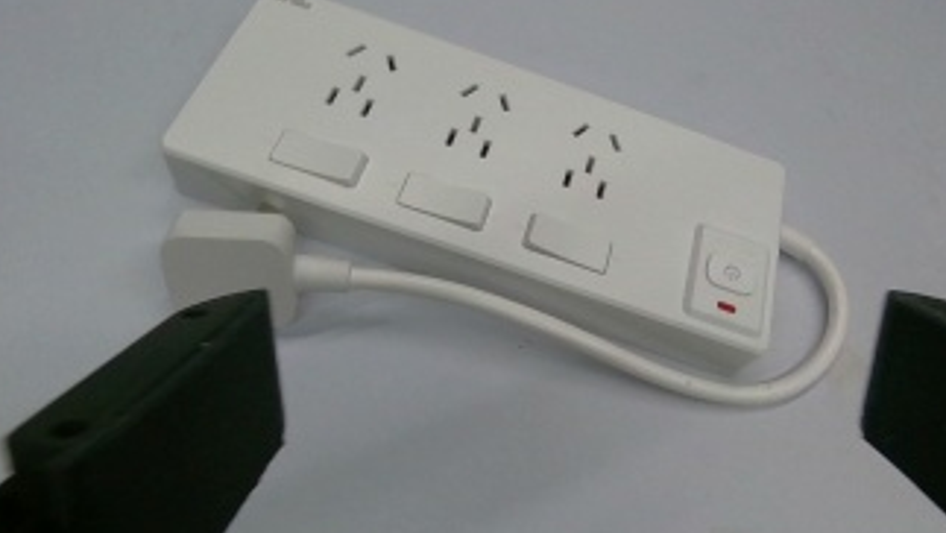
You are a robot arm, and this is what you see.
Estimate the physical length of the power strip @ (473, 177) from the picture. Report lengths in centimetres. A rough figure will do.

It's about 21 cm long.

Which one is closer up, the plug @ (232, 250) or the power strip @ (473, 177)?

the plug

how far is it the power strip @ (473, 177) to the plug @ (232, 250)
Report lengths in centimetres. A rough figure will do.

I get 8 cm.

